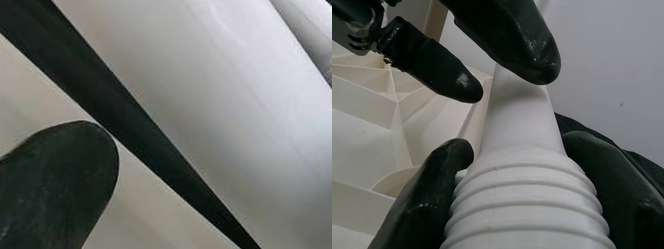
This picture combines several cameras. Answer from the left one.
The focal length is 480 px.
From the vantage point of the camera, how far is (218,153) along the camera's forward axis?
9.0 cm

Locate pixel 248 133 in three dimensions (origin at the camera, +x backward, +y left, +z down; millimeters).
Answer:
(-87, -15, 2)

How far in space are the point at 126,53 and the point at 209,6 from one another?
1.7 cm

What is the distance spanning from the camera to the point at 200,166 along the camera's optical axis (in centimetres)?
9.5

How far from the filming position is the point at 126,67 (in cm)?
8.9

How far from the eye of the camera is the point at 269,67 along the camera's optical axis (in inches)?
3.43

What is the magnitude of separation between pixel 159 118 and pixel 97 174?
0.051 ft

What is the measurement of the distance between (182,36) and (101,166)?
0.092ft

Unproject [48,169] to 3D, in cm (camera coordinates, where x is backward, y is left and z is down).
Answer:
(-7.8, 1.9, 0.7)

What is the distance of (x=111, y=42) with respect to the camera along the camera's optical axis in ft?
0.287

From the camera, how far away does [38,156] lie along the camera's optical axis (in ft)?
0.259

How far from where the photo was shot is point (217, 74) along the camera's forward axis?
0.281 ft

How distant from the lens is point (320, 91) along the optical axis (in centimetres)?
9.2

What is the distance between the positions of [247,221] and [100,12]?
5.0cm

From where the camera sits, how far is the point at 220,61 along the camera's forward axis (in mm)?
85

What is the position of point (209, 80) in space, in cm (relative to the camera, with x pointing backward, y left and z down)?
(-8.6, -0.8, -0.8)

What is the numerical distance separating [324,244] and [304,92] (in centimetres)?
3.0
